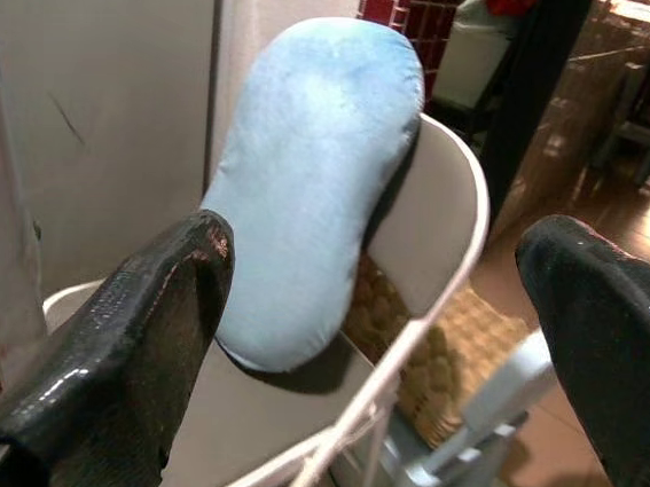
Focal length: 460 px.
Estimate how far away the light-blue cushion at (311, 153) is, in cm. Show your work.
Real size ~ 46.7 cm
Edges: (233, 357), (364, 20)
Size in pixels = sqrt((364 - 233)**2 + (357 - 20)**2) = 362 px
Depth = focal length * real size / size in pixels = 460 * 46.7 / 362 = 59.3 cm
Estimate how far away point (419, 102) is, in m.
0.532
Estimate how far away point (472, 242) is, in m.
0.515
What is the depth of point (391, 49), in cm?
54.8
